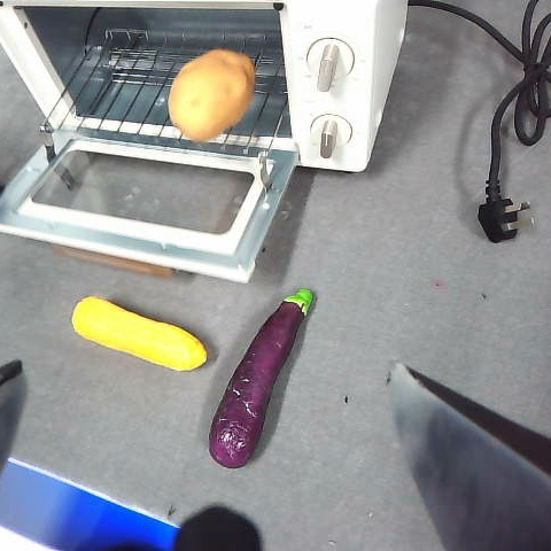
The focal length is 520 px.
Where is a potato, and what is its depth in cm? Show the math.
Location: (212, 94)
Edges: (172, 123), (253, 62)
Size in pixels = sqrt((253 - 172)^2 + (123 - 62)^2) = 101 px
Physical size ≈ 9.1 cm
Distance from the camera = focal length * physical size / size in pixels = 520 * 9.1 / 101 = 46.9 cm
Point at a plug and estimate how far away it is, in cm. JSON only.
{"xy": [505, 215], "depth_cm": 44.0}
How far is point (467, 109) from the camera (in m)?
0.545
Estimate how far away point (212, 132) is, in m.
0.457
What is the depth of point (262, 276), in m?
0.489
